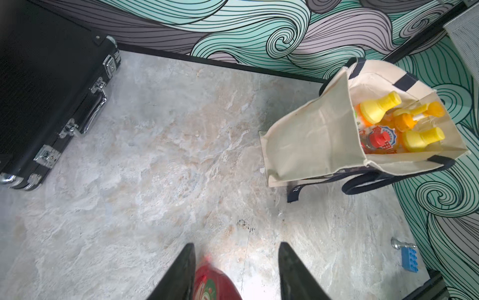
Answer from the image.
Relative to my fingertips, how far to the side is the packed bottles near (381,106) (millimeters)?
Right 302 millimeters.
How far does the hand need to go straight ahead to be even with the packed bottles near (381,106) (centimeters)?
28.9 centimeters.
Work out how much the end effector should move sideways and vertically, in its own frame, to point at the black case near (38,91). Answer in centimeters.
Left 32.0 centimeters, then up 5.0 centimeters.
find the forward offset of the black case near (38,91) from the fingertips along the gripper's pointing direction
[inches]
8.8 inches.
